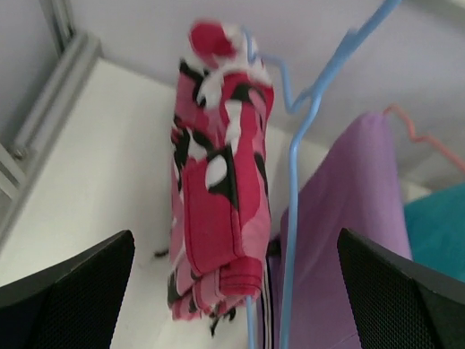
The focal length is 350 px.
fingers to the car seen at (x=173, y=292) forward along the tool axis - not in frame
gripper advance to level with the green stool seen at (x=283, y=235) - not in this picture
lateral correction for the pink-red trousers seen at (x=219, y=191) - left 1.4 cm
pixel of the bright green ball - not found
